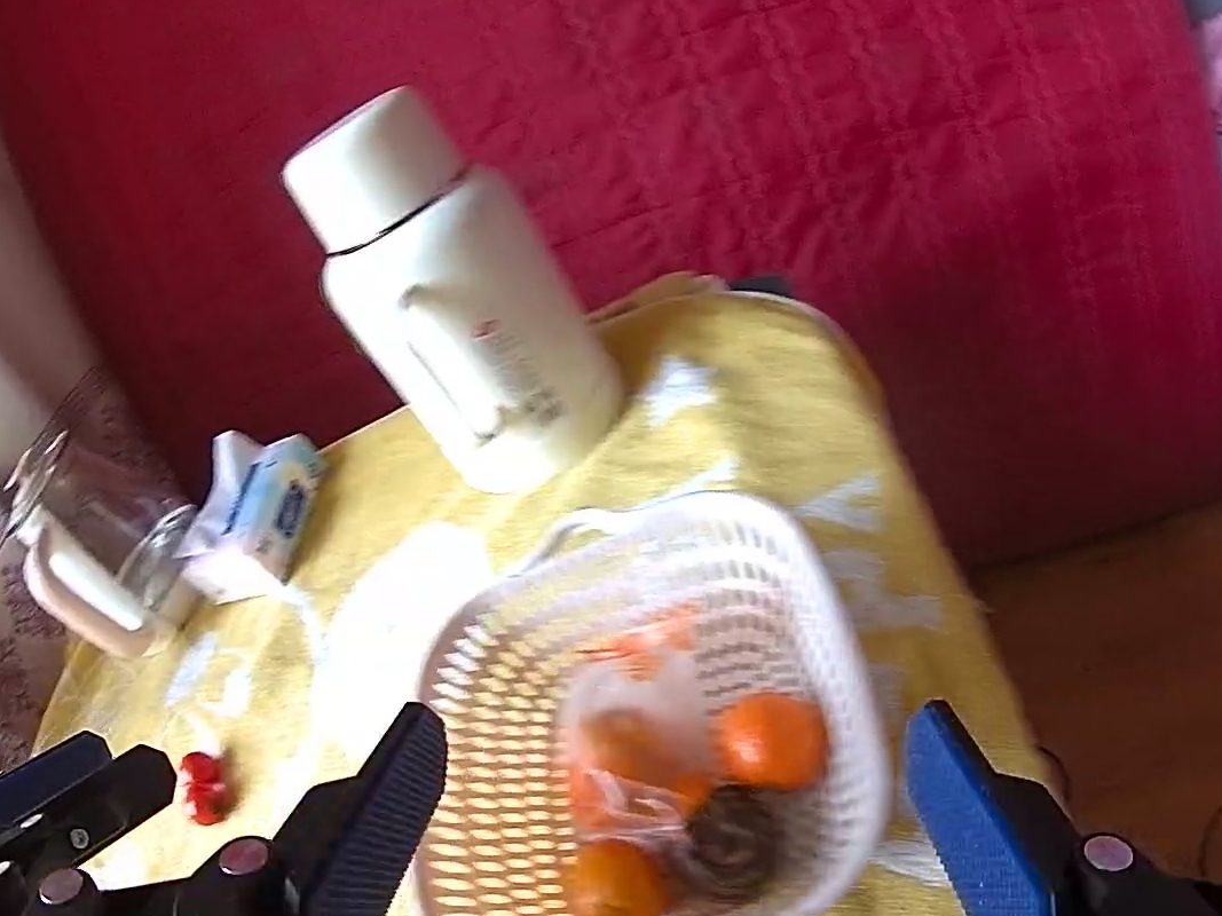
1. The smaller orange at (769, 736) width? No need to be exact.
~4 cm.
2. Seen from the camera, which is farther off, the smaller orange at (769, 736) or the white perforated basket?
The white perforated basket.
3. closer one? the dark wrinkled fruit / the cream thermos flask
The dark wrinkled fruit.
